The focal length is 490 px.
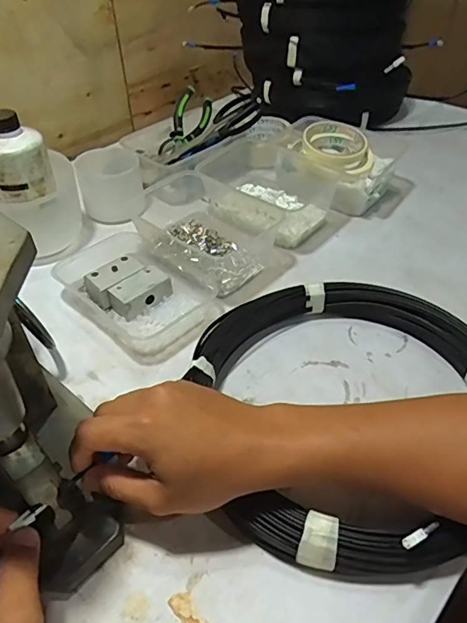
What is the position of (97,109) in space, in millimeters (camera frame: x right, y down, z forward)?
(-258, -383, 931)

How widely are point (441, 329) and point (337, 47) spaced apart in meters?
0.529

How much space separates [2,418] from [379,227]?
0.536 meters

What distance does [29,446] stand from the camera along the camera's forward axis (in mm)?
299

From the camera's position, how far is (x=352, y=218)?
67.2 centimetres

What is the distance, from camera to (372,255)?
24.22 inches

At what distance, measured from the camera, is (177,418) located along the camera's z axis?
315 mm

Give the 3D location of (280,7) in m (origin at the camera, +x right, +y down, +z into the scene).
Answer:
(0.072, -0.461, 0.743)

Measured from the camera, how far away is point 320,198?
0.670 m

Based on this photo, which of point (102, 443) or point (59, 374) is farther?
point (59, 374)

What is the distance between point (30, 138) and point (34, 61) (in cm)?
36.7

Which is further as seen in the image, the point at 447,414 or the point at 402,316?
the point at 402,316

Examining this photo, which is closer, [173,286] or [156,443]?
[156,443]

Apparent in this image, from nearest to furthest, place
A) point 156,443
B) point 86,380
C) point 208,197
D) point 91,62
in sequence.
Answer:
point 156,443
point 86,380
point 208,197
point 91,62

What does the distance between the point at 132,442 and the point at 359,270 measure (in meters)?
0.381

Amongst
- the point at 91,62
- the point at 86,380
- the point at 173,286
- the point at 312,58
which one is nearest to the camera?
the point at 86,380

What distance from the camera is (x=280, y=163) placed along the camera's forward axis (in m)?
0.708

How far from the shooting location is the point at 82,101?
0.905m

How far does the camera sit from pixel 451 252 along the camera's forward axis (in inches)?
24.11

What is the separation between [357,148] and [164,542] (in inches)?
22.18

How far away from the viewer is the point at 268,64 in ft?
2.676

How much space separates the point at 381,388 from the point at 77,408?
27.9 cm

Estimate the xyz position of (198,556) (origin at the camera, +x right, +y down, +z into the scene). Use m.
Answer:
(-0.026, 0.178, 0.357)
